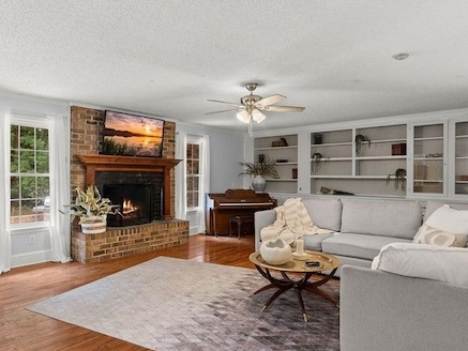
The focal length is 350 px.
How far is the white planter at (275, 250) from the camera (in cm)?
305.5
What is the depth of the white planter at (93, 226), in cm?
500.8
